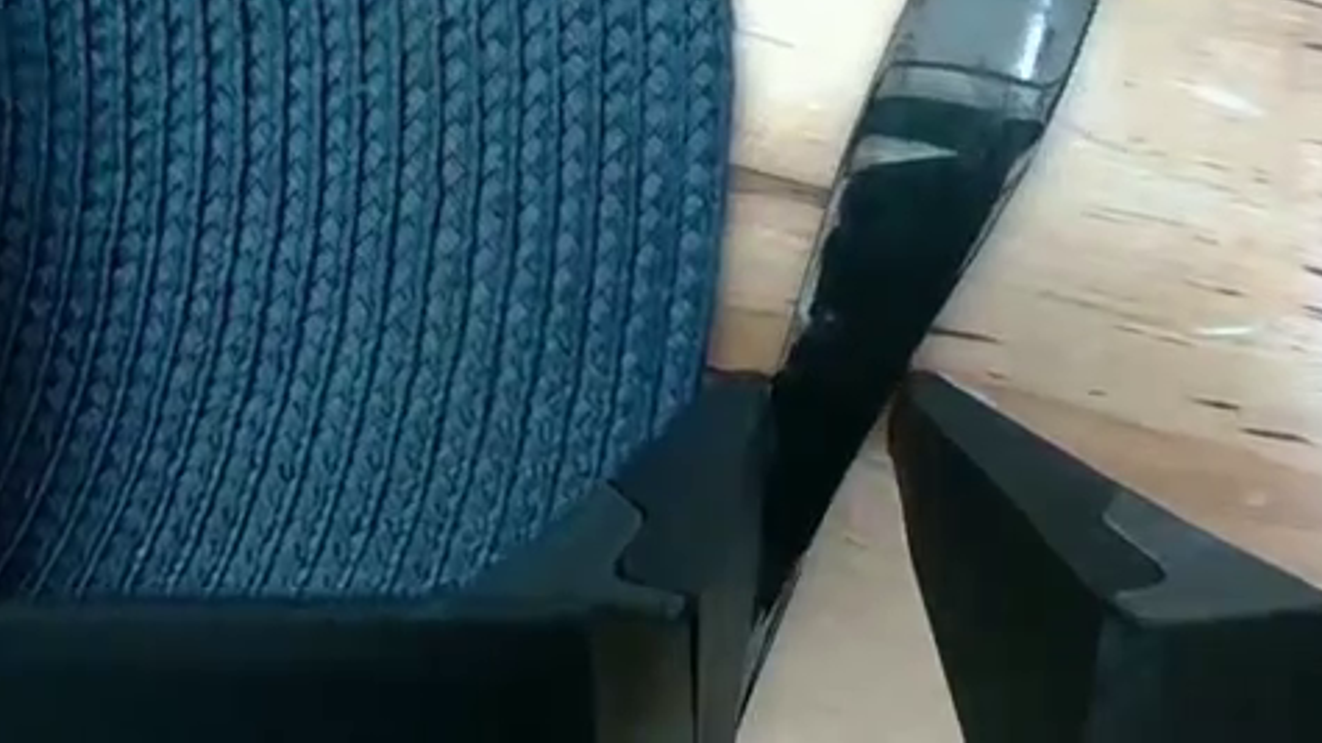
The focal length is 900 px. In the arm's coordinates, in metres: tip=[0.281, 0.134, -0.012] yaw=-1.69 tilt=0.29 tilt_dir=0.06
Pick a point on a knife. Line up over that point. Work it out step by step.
Knife: pixel (958, 107)
Spot straight below the gripper: (822, 401)
Gap right in the image ≈ 0.015 m
Gap up in the image ≈ 0.035 m
Image right, in the arm's axes = (cos(yaw), sin(yaw)) = (cos(-1.69), sin(-1.69)) = (-0.119, -0.993)
Image up, in the arm's axes = (-sin(yaw), cos(yaw)) = (0.993, -0.119)
Move = gap right × image right + gap up × image up = 0.015 × (-0.119, -0.993) + 0.035 × (0.993, -0.119) = (0.033, -0.019) m
Goal = tip + move = (0.281, 0.134) + (0.033, -0.019) = (0.314, 0.115) m
Distance to move = √(0.033² + (-0.019)²) = 0.038 m
Lined up before the move (within 0.02 m)? 0.038 ≥ 0.02, so no
